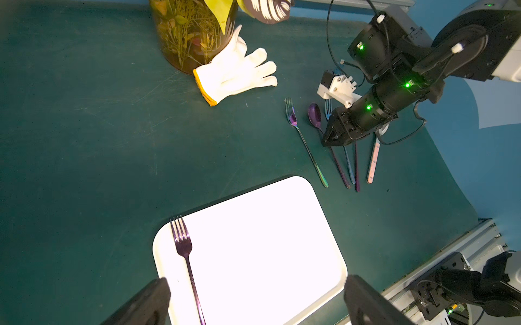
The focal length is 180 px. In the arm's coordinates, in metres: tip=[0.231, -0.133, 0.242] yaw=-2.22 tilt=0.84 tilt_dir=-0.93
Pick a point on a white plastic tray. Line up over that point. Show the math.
White plastic tray: at (270, 270)
Where the gripper would land: (216, 253)
Error right in the image ≈ 0.095 m
Error up in the image ≈ -0.027 m
Image right, in the arm's axes = (cos(yaw), sin(yaw)) = (cos(-2.22), sin(-2.22)) = (-0.605, -0.797)
Image up, in the arm's axes = (-sin(yaw), cos(yaw)) = (0.797, -0.605)
Move = error right · image right + error up · image up = 0.095 · (-0.605, -0.797) + (-0.027) · (0.797, -0.605) = (-0.079, -0.059) m
Target = tip + move = (0.231, -0.133) + (-0.079, -0.059) = (0.152, -0.192) m
Distance to move = √((-0.079)² + (-0.059)²) = 0.099 m
Lined up before the move (within 0.02 m)? 0.099 ≥ 0.02, so no
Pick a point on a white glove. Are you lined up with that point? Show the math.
White glove: at (234, 73)
Where the gripper would land: (216, 253)
Error right in the image ≈ 0.010 m
Error up in the image ≈ 0.331 m
Image right, in the arm's axes = (cos(yaw), sin(yaw)) = (cos(-2.22), sin(-2.22)) = (-0.605, -0.797)
Image up, in the arm's axes = (-sin(yaw), cos(yaw)) = (0.797, -0.605)
Move = error right · image right + error up · image up = 0.010 · (-0.605, -0.797) + 0.331 · (0.797, -0.605) = (0.258, -0.208) m
Target = tip + move = (0.231, -0.133) + (0.258, -0.208) = (0.489, -0.341) m
Distance to move = √(0.258² + (-0.208)²) = 0.331 m
Lined up (within 0.02 m)? 0.331 ≥ 0.02, so no
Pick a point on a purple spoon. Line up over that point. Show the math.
Purple spoon: at (313, 111)
Where the gripper would land: (216, 253)
Error right in the image ≈ 0.200 m
Error up in the image ≈ 0.286 m
Image right, in the arm's axes = (cos(yaw), sin(yaw)) = (cos(-2.22), sin(-2.22)) = (-0.605, -0.797)
Image up, in the arm's axes = (-sin(yaw), cos(yaw)) = (0.797, -0.605)
Move = error right · image right + error up · image up = 0.200 · (-0.605, -0.797) + 0.286 · (0.797, -0.605) = (0.107, -0.332) m
Target = tip + move = (0.231, -0.133) + (0.107, -0.332) = (0.338, -0.465) m
Distance to move = √(0.107² + (-0.332)²) = 0.349 m
Lined up before the move (within 0.02 m)? 0.349 ≥ 0.02, so no
